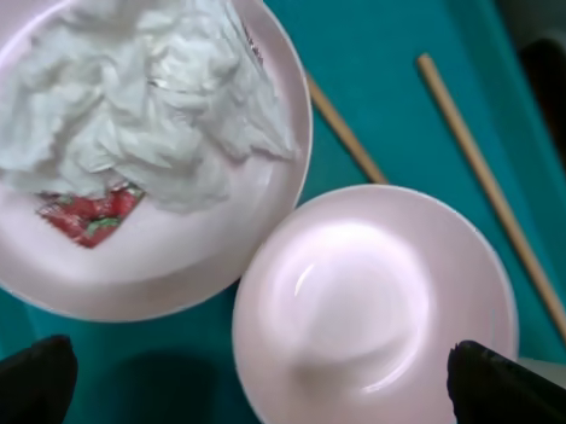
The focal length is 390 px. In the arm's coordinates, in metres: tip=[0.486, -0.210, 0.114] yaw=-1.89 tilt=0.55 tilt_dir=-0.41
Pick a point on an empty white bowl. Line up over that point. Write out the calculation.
Empty white bowl: at (372, 301)
Spot straight below the gripper: (252, 314)
Error right in the image ≈ 0.062 m
Error up in the image ≈ 0.003 m
Image right, in the arm's axes = (cos(yaw), sin(yaw)) = (cos(-1.89), sin(-1.89)) = (-0.314, -0.949)
Image up, in the arm's axes = (-sin(yaw), cos(yaw)) = (0.949, -0.314)
Move = error right × image right + error up × image up = 0.062 × (-0.314, -0.949) + 0.003 × (0.949, -0.314) = (-0.017, -0.060) m
Target = tip + move = (0.486, -0.210) + (-0.017, -0.060) = (0.469, -0.270) m
Length of the move = √((-0.017)² + (-0.060)²) = 0.062 m
Lined up to begin with (within 0.02 m)? 0.062 ≥ 0.02, so no
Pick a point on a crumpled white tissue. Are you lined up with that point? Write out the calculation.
Crumpled white tissue: at (129, 98)
Spot straight below the gripper: (252, 314)
Error right in the image ≈ -0.051 m
Error up in the image ≈ 0.086 m
Image right, in the arm's axes = (cos(yaw), sin(yaw)) = (cos(-1.89), sin(-1.89)) = (-0.314, -0.949)
Image up, in the arm's axes = (-sin(yaw), cos(yaw)) = (0.949, -0.314)
Move = error right × image right + error up × image up = -0.051 × (-0.314, -0.949) + 0.086 × (0.949, -0.314) = (0.098, 0.021) m
Target = tip + move = (0.486, -0.210) + (0.098, 0.021) = (0.584, -0.189) m
Length of the move = √(0.098² + 0.021²) = 0.100 m
Lined up (within 0.02 m)? 0.100 ≥ 0.02, so no
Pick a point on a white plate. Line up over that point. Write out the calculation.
White plate: at (118, 284)
Spot straight below the gripper: (252, 314)
Error right in the image ≈ -0.066 m
Error up in the image ≈ 0.010 m
Image right, in the arm's axes = (cos(yaw), sin(yaw)) = (cos(-1.89), sin(-1.89)) = (-0.314, -0.949)
Image up, in the arm's axes = (-sin(yaw), cos(yaw)) = (0.949, -0.314)
Move = error right × image right + error up × image up = -0.066 × (-0.314, -0.949) + 0.010 × (0.949, -0.314) = (0.030, 0.059) m
Target = tip + move = (0.486, -0.210) + (0.030, 0.059) = (0.516, -0.151) m
Length of the move = √(0.030² + 0.059²) = 0.066 m
Lined up to begin with (within 0.02 m)? 0.066 ≥ 0.02, so no
